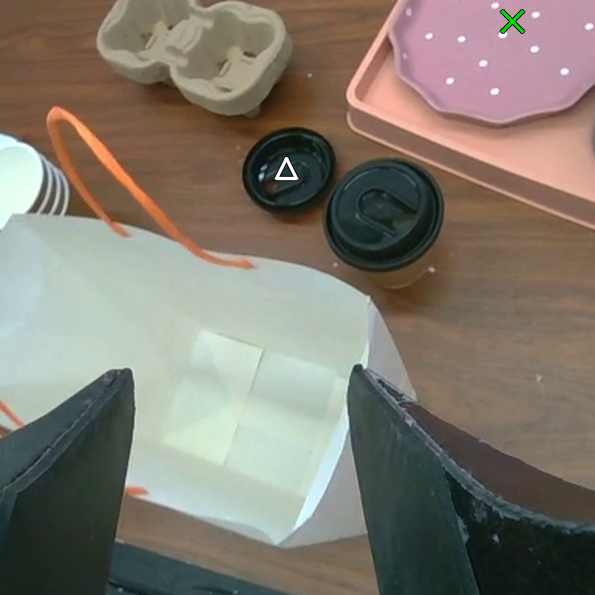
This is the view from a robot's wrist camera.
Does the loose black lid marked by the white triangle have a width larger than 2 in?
Yes
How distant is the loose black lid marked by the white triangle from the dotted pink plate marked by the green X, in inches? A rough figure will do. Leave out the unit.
9
